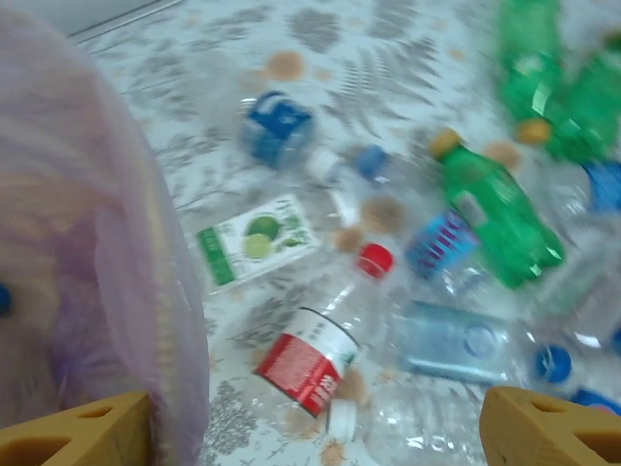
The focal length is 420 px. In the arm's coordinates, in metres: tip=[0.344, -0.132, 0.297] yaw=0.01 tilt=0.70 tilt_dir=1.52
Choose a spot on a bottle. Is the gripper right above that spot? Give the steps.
Bottle: at (300, 372)
Going straight down, the gripper lands at: (306, 377)
Gap right in the picture ~ -0.004 m
Gap up in the picture ~ 0.004 m
Picture right, in the arm's axes = (cos(yaw), sin(yaw)) = (cos(0.01), sin(0.01)) = (1.000, 0.010)
Picture up, in the arm's axes = (-sin(yaw), cos(yaw)) = (-0.010, 1.000)
Move = gap right * picture right + gap up * picture up = -0.004 * (1.000, 0.010) + 0.004 * (-0.010, 1.000) = (-0.004, 0.004) m
Goal = tip + move = (0.344, -0.132) + (-0.004, 0.004) = (0.340, -0.128) m
Distance to move = sqrt((-0.004)**2 + 0.004**2) = 0.006 m
Lined up (within 0.02 m)? 0.006 < 0.02, so yes
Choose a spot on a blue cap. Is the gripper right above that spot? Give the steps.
Blue cap: at (553, 358)
Going straight down, the gripper lands at: (306, 377)
Gap right in the picture ~ 0.215 m
Gap up in the picture ~ 0.010 m
Picture right, in the arm's axes = (cos(yaw), sin(yaw)) = (cos(0.01), sin(0.01)) = (1.000, 0.010)
Picture up, in the arm's axes = (-sin(yaw), cos(yaw)) = (-0.010, 1.000)
Move = gap right * picture right + gap up * picture up = 0.215 * (1.000, 0.010) + 0.010 * (-0.010, 1.000) = (0.215, 0.012) m
Goal = tip + move = (0.344, -0.132) + (0.215, 0.012) = (0.559, -0.120) m
Distance to move = sqrt(0.215**2 + 0.012**2) = 0.215 m
Lined up (within 0.02 m)? 0.215 >= 0.02, so no
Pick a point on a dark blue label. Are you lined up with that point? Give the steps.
Dark blue label: at (275, 119)
Going straight down, the gripper lands at: (306, 377)
Gap right in the picture ~ -0.025 m
Gap up in the picture ~ 0.218 m
Picture right, in the arm's axes = (cos(yaw), sin(yaw)) = (cos(0.01), sin(0.01)) = (1.000, 0.010)
Picture up, in the arm's axes = (-sin(yaw), cos(yaw)) = (-0.010, 1.000)
Move = gap right * picture right + gap up * picture up = -0.025 * (1.000, 0.010) + 0.218 * (-0.010, 1.000) = (-0.027, 0.218) m
Goal = tip + move = (0.344, -0.132) + (-0.027, 0.218) = (0.317, 0.086) m
Distance to move = sqrt((-0.027)**2 + 0.218**2) = 0.220 m
Lined up (within 0.02 m)? 0.220 >= 0.02, so no
